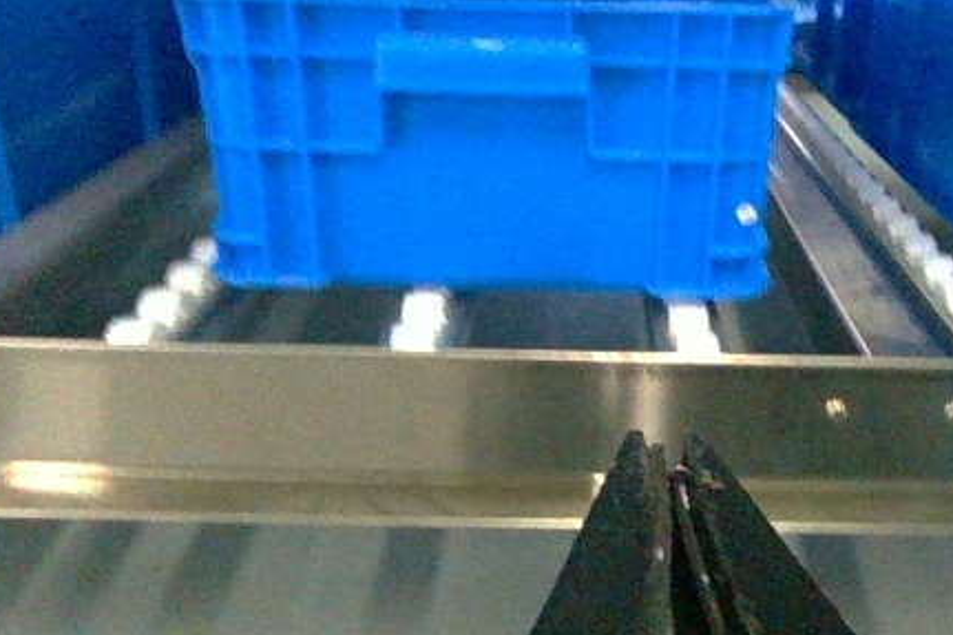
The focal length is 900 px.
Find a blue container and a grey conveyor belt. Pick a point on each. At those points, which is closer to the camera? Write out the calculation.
Blue container: pixel (452, 100), depth ≈ 45.2 cm
Grey conveyor belt: pixel (211, 598), depth ≈ 74.2 cm
Depths: 45.2 < 74.2
Answer: blue container
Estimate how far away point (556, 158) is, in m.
0.466
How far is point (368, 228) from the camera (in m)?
0.486
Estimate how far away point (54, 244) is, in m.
0.515
